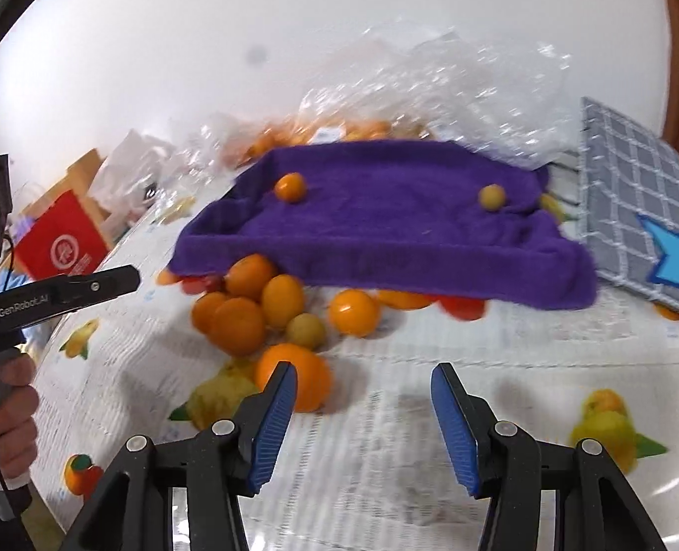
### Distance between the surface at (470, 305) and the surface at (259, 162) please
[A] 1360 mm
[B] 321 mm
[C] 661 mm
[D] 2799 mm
B

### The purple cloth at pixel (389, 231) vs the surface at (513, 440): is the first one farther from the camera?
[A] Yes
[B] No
A

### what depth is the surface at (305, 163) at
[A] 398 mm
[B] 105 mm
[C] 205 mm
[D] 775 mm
A

